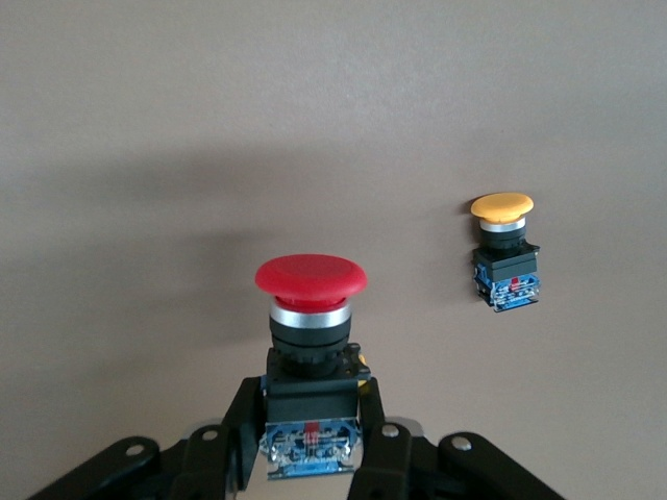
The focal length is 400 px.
(1) If the yellow-capped button located at (501, 207) and the red button located at (311, 283) were slid sideways until both sat on one line of sight from the camera, which would block the view of the other, the yellow-capped button located at (501, 207) or the red button located at (311, 283)? Answer in JSON.
Solution: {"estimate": "the red button"}
(2) Seen from in front of a backlit sign showing this photo, does the red button located at (311, 283) appear to the left or right of the yellow-capped button located at (501, 207)? Answer in JSON.
Solution: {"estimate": "left"}
(3) If the camera were centred on the yellow-capped button located at (501, 207) and should pan to centre the red button located at (311, 283), which pan direction would be an error, right or left? Answer in JSON.
Solution: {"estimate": "right"}
